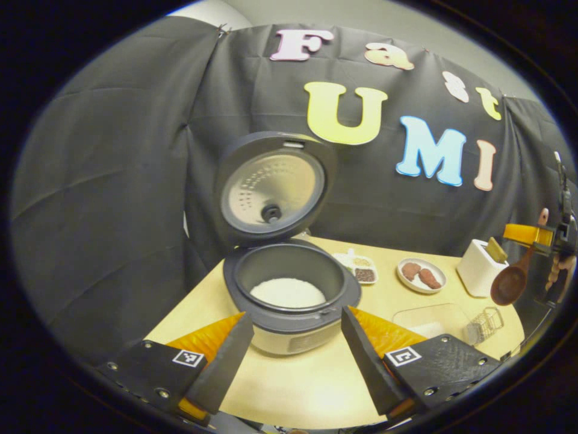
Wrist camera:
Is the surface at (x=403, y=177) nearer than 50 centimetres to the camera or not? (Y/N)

N

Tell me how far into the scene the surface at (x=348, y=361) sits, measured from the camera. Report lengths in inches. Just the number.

10.4

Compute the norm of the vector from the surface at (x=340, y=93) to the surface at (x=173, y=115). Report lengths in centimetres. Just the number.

72.6

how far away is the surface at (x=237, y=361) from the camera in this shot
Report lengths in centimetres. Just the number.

8.6

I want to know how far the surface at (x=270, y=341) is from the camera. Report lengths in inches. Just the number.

9.5

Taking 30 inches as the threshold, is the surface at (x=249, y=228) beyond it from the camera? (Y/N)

N

